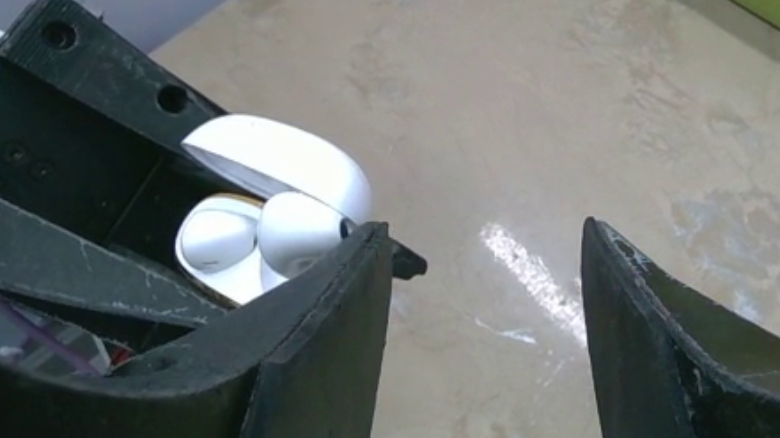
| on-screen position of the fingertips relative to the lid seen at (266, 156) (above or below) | below |
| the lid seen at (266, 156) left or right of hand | left |
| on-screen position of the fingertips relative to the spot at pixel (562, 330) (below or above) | above |
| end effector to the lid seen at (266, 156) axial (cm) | 1.3 |
